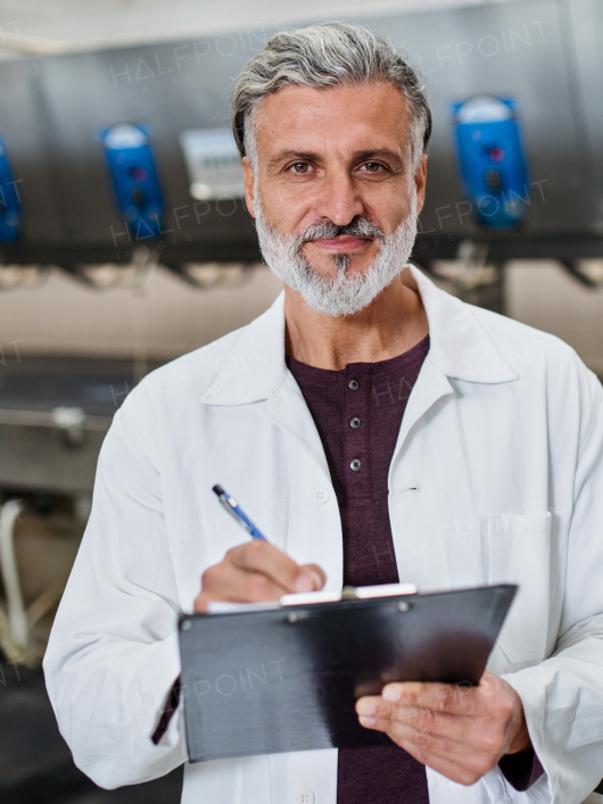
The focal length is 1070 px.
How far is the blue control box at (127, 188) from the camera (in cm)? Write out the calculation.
Edges: (121, 123), (150, 238)
Real span ~ 39.2 cm
Span in the image = sqrt((150 - 121)**2 + (238 - 123)**2) = 119 px
Depth = focal length * real span / span in the image = 1070 * 39.2 / 119 = 352.5 cm
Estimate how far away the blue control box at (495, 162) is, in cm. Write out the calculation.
Edges: (481, 95), (504, 228)
Real span ~ 35.8 cm
Span in the image = sqrt((504 - 481)**2 + (228 - 95)**2) = 135 px
Depth = focal length * real span / span in the image = 1070 * 35.8 / 135 = 283.7 cm
